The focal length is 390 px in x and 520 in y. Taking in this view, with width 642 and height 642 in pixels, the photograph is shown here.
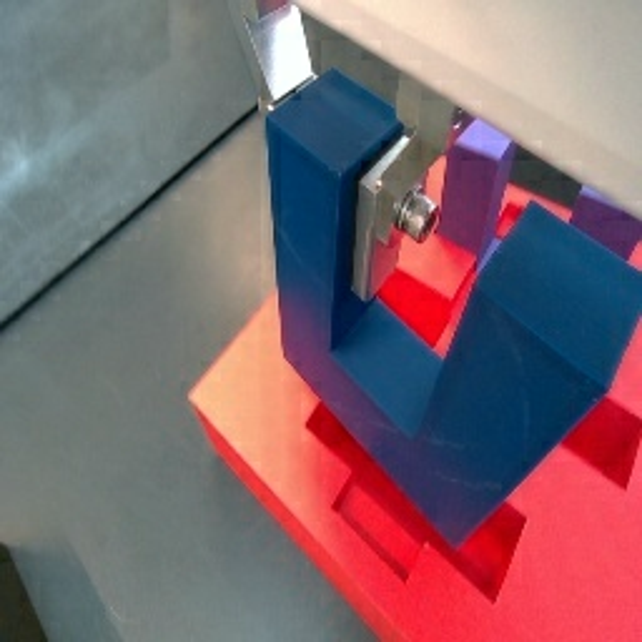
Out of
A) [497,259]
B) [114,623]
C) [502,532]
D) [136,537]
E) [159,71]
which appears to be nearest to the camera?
[497,259]

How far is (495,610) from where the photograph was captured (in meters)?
0.16

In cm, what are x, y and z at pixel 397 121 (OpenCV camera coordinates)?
(2.6, -4.6, 11.9)

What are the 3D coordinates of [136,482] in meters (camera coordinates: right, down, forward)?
(-0.118, 0.081, 0.259)

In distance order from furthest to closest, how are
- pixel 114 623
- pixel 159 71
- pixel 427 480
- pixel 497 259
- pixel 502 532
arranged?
pixel 159 71, pixel 114 623, pixel 502 532, pixel 427 480, pixel 497 259

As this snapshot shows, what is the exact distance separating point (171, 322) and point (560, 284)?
0.29 m

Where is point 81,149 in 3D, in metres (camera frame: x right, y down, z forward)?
(-0.227, -0.126, 0.379)

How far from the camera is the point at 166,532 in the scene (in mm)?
240

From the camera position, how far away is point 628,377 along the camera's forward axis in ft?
0.66

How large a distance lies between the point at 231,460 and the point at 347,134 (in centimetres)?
16.5

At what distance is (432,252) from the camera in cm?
25.7

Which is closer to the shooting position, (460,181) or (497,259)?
(497,259)

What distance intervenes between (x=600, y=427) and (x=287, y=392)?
0.556 ft

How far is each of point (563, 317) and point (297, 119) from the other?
0.281 feet

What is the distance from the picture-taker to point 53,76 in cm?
37.4

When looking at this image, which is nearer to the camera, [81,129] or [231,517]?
[231,517]

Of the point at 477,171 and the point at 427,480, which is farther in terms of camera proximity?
the point at 477,171

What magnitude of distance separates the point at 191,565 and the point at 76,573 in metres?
0.07

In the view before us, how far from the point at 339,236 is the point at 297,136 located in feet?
0.09

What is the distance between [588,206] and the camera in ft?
0.64

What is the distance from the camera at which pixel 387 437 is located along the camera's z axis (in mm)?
161

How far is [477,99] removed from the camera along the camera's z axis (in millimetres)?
68

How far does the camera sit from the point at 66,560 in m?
0.24
